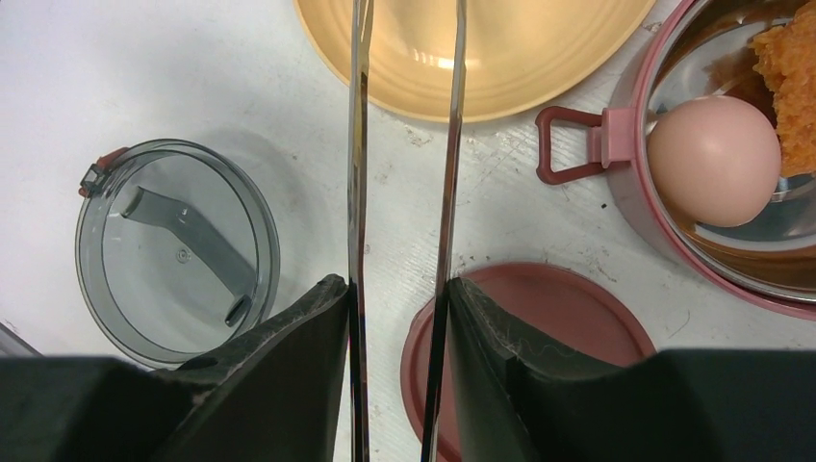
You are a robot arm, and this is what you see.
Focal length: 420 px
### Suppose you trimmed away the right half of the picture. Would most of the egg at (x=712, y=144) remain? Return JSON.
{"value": "no"}

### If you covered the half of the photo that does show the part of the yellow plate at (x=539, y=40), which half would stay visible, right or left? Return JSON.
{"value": "left"}

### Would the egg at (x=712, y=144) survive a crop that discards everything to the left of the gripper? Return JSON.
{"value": "yes"}

